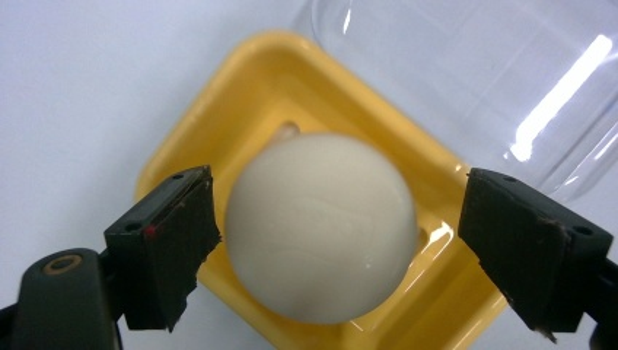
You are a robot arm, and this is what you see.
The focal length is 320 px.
- Next: depth of the spot at pixel (147, 51) minus depth of the spot at pixel (187, 164).
- 2.6 cm
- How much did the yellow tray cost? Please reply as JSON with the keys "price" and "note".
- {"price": null, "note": "The photo can't show what the tray cost."}
- distance from camera to the yellow tray at pixel (219, 131)?
- 12.7 cm
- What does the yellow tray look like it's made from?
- Shiny plastic
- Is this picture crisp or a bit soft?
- A bit soft and blurry
- Going by depth from the camera, is the spot at pixel (19, 164) the nearer one relative to the spot at pixel (531, 80)? (Y/N)
- N
- Please report the distance between the lens and the spot at pixel (427, 64).
- 13.8 cm
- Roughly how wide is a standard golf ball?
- About 4.3 cm
